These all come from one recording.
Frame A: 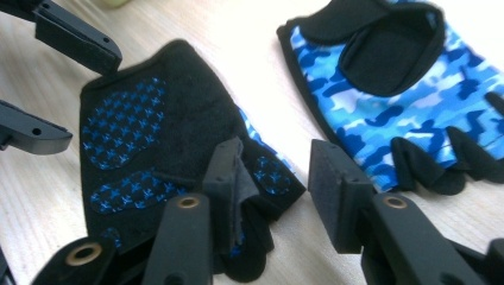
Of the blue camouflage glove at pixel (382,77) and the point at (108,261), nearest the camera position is the point at (108,261).
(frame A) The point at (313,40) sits 136 millimetres from the camera.
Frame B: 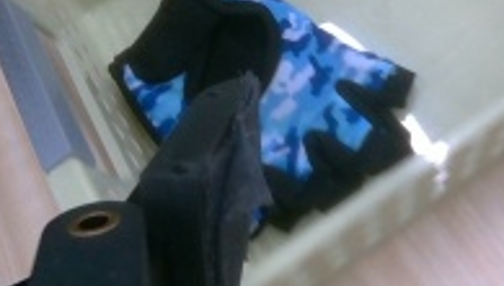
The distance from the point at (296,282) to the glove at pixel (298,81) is 87 millimetres.
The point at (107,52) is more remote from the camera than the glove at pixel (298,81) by 61 millimetres.
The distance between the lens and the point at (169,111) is 249 millimetres.
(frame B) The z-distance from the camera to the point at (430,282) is 217 millimetres.
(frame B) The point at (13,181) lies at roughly 284 millimetres from the camera.
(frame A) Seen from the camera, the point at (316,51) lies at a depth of 136 millimetres.
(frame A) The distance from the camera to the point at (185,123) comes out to 123 millimetres.
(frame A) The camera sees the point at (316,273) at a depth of 102 millimetres.
